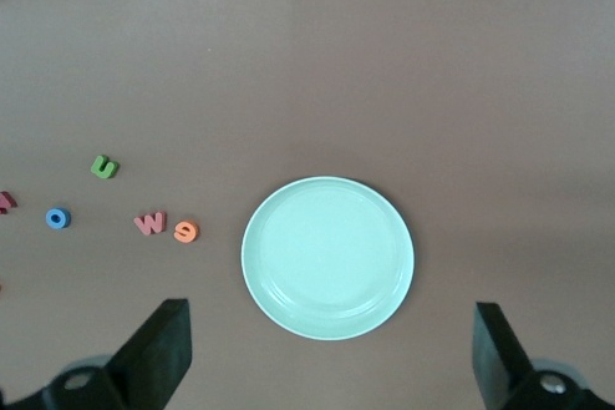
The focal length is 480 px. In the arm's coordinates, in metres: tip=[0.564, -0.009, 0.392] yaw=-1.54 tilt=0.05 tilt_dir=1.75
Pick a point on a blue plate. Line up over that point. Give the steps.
Blue plate: at (328, 254)
Spot straight below the gripper: (373, 147)
Error right in the picture: about -0.054 m
Error up in the picture: about -0.127 m
Picture right, in the arm's axes = (cos(yaw), sin(yaw)) = (cos(-1.54), sin(-1.54)) = (0.031, -1.000)
Picture up, in the arm's axes = (-sin(yaw), cos(yaw)) = (1.000, 0.031)
Move = error right * picture right + error up * picture up = -0.054 * (0.031, -1.000) + (-0.127) * (1.000, 0.031) = (-0.129, 0.050) m
Goal = tip + move = (0.564, -0.009) + (-0.129, 0.050) = (0.435, 0.041) m
Distance to move = sqrt((-0.129)^2 + 0.050^2) = 0.138 m
Lined up already (within 0.02 m)? 0.138 >= 0.02, so no
